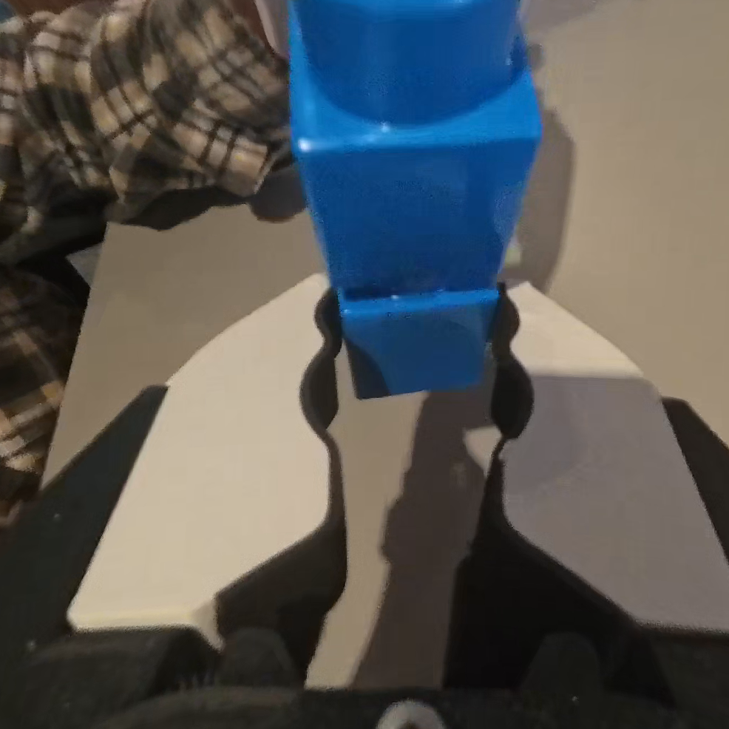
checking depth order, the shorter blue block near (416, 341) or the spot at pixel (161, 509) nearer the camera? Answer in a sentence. Of the shorter blue block near (416, 341) and the spot at pixel (161, 509), the shallower in depth is the spot at pixel (161, 509).
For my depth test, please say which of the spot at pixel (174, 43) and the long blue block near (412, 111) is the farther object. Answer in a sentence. In this photo, of the spot at pixel (174, 43) and the long blue block near (412, 111), the more distant one is the spot at pixel (174, 43).
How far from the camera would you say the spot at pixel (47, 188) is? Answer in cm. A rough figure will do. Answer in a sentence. The range from the camera to the spot at pixel (47, 188) is 40 cm.
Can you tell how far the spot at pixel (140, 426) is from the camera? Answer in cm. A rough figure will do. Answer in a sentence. The range from the camera to the spot at pixel (140, 426) is 9 cm.
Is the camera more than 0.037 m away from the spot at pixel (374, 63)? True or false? true
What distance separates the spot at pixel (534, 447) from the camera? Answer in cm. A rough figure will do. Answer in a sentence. The spot at pixel (534, 447) appears at a camera distance of 8 cm.
